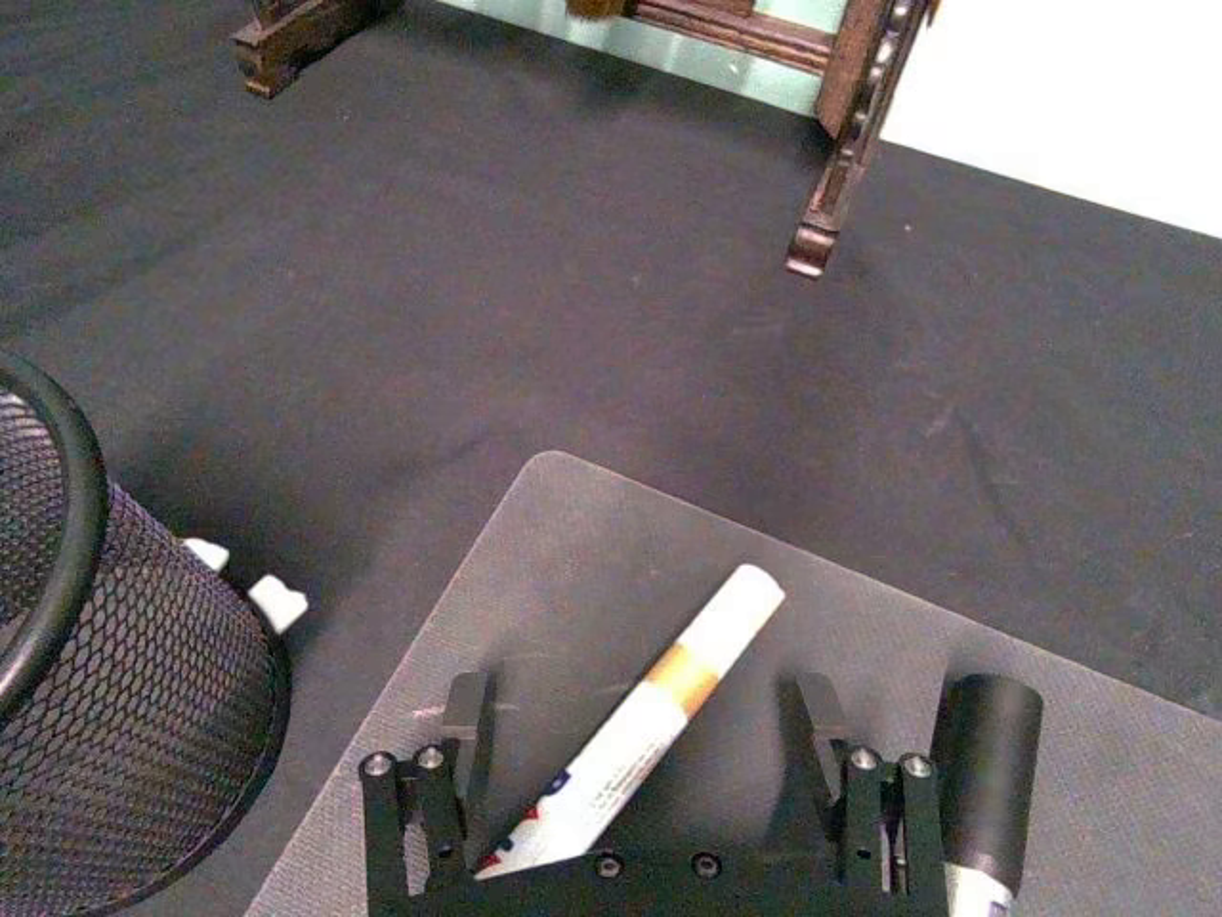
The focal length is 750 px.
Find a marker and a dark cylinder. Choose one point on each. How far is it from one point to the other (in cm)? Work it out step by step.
Marker: pixel (657, 715), depth ≈ 17.7 cm
Dark cylinder: pixel (991, 734), depth ≈ 17.2 cm
Gap across the image ≈ 7.7 cm
Depth gap = 17.7 - 17.2 = 0.5 cm
Straight-line distance = sqrt(gap across the image^2 + depth gap^2) = sqrt(7.7^2 + 0.5^2) = 7.7 cm
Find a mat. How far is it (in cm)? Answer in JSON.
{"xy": [575, 554], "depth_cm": 21.2}
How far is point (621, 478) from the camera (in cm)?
22.8
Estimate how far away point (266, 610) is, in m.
0.200
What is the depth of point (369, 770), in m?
0.138
